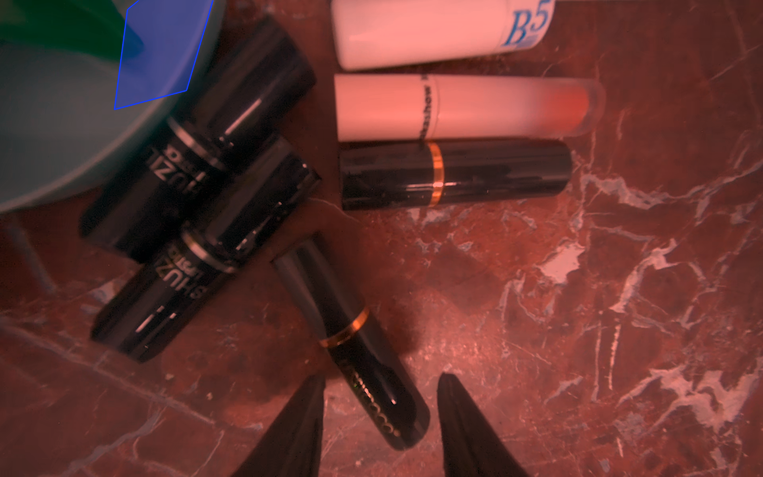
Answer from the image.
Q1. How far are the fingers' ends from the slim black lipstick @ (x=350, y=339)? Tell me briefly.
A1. The slim black lipstick @ (x=350, y=339) is 2.4 cm away.

